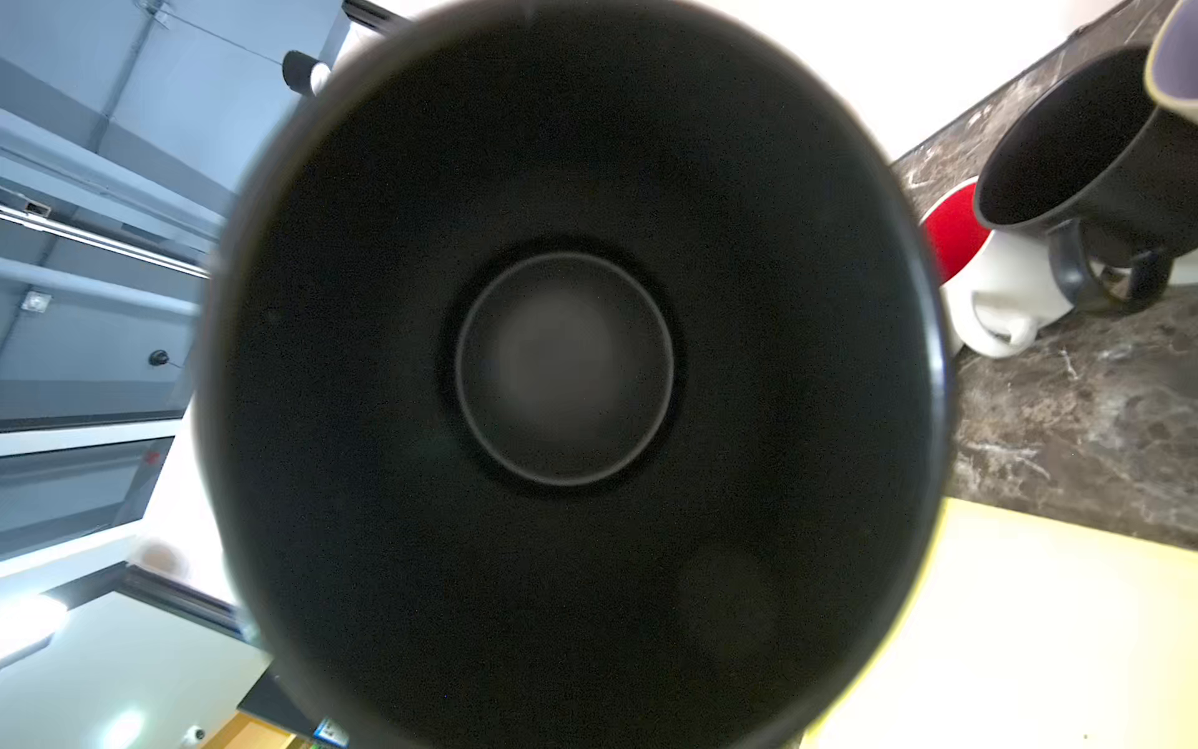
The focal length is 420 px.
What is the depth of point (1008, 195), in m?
0.262
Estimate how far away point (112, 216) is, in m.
1.876
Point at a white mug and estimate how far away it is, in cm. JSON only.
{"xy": [1000, 292], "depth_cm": 28.0}
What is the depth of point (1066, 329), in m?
0.282
